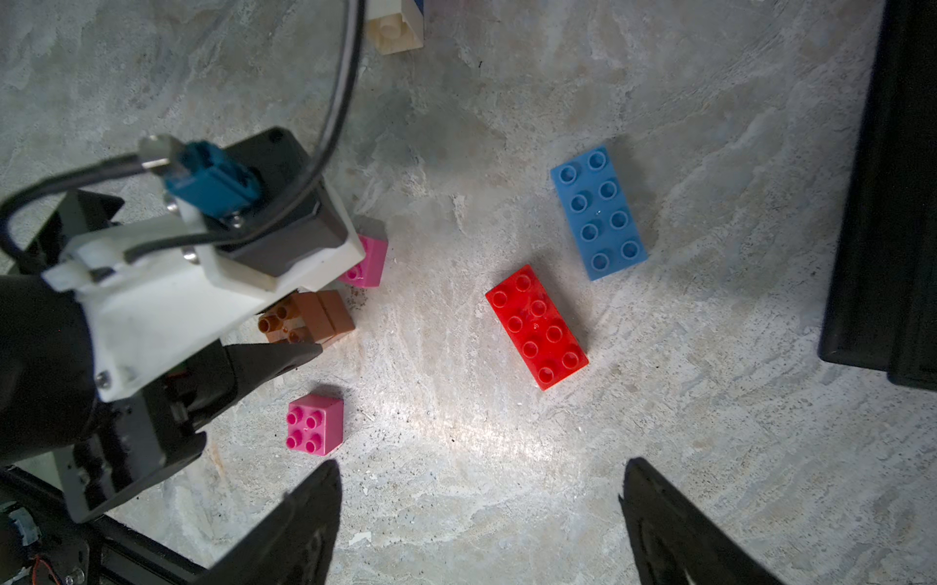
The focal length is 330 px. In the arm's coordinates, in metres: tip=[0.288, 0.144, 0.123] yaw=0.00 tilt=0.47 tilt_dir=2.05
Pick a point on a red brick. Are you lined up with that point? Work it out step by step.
Red brick: at (535, 325)
Spot straight below the gripper: (521, 363)
Error right in the picture ~ 0.009 m
Error up in the picture ~ 0.026 m
Picture right, in the arm's axes = (cos(yaw), sin(yaw)) = (cos(0.00), sin(0.00)) = (1.000, 0.000)
Picture up, in the arm's axes = (-sin(yaw), cos(yaw)) = (0.000, 1.000)
Move = error right * picture right + error up * picture up = 0.009 * (1.000, 0.000) + 0.026 * (0.000, 1.000) = (0.009, 0.026) m
Target = tip + move = (0.288, 0.144) + (0.009, 0.026) = (0.297, 0.170) m
Distance to move = sqrt(0.009**2 + 0.026**2) = 0.028 m
Lined up (within 0.02 m)? 0.028 >= 0.02, so no
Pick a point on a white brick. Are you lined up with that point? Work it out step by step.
White brick: at (395, 26)
Spot straight below the gripper: (521, 363)
Error right in the picture ~ -0.076 m
Error up in the picture ~ 0.191 m
Picture right, in the arm's axes = (cos(yaw), sin(yaw)) = (cos(0.00), sin(0.00)) = (1.000, 0.000)
Picture up, in the arm's axes = (-sin(yaw), cos(yaw)) = (0.000, 1.000)
Move = error right * picture right + error up * picture up = -0.076 * (1.000, 0.000) + 0.191 * (0.000, 1.000) = (-0.076, 0.191) m
Target = tip + move = (0.288, 0.144) + (-0.076, 0.191) = (0.212, 0.335) m
Distance to move = sqrt((-0.076)**2 + 0.191**2) = 0.206 m
Lined up (within 0.02 m)? 0.206 >= 0.02, so no
